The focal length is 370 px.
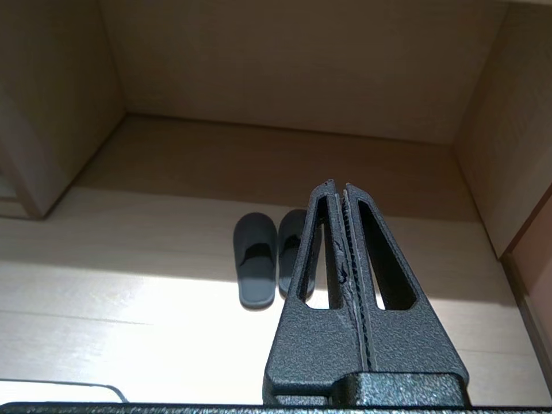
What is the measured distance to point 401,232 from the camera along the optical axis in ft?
3.207

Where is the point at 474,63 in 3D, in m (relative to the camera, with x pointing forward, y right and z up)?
(1.069, 0.602, 0.438)

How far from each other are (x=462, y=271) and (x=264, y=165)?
64.6 cm

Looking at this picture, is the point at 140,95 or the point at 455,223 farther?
the point at 140,95

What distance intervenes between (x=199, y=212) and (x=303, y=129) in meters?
0.505

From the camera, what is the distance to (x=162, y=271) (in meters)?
0.891

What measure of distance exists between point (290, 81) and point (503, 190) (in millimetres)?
715

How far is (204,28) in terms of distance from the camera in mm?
1125

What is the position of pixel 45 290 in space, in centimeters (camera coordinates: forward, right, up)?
(85.1, -49.9, -18.2)

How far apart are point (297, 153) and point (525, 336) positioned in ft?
2.634

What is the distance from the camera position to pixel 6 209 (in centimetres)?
97.9

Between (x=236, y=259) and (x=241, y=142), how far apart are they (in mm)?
487

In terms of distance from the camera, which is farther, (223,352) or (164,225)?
(164,225)

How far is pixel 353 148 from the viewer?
1.248 meters

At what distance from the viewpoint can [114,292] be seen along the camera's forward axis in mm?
848

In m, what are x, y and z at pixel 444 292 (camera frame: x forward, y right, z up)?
(0.845, 0.400, -0.203)

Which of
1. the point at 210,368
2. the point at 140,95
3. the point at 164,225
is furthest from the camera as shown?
the point at 140,95

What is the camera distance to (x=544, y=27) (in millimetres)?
786

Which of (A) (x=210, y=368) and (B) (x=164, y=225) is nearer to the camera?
(A) (x=210, y=368)

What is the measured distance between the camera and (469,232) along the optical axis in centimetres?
98.0

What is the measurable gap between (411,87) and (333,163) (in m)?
0.348

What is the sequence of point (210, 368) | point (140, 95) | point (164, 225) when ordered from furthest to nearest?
point (140, 95), point (164, 225), point (210, 368)

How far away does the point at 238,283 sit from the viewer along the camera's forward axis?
0.863 metres
